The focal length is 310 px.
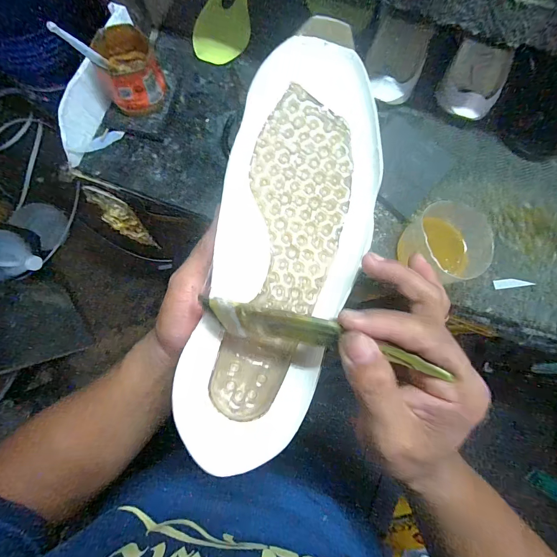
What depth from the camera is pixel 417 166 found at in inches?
18.14

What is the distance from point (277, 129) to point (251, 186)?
0.160 feet

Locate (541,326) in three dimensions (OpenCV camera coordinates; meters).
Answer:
(0.367, 0.067, 0.434)

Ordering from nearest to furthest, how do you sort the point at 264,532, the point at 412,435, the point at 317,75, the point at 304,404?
the point at 412,435 → the point at 304,404 → the point at 317,75 → the point at 264,532

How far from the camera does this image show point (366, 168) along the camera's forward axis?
23.2cm

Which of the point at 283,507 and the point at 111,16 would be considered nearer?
the point at 283,507

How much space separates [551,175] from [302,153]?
457 millimetres

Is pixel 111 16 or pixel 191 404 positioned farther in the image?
pixel 111 16

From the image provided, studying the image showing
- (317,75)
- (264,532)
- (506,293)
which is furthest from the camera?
(506,293)

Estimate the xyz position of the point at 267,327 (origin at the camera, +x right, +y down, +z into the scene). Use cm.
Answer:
(-0.6, 2.9, 18.5)

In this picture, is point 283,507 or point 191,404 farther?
point 283,507

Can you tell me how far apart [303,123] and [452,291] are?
1.072 ft

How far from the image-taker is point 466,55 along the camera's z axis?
46.5 centimetres

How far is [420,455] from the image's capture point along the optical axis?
0.564 feet

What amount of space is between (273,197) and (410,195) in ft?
0.994

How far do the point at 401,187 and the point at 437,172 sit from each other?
2.43 inches

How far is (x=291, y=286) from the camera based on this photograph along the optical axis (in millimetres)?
225

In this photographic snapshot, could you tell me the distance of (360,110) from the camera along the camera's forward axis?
9.13 inches

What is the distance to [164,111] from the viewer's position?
46.0cm

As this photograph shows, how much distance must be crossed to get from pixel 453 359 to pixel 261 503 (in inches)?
10.02

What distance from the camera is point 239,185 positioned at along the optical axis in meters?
0.222

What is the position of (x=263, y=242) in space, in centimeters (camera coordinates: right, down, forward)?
(-1.1, -2.6, 22.5)

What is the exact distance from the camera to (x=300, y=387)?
0.212 m
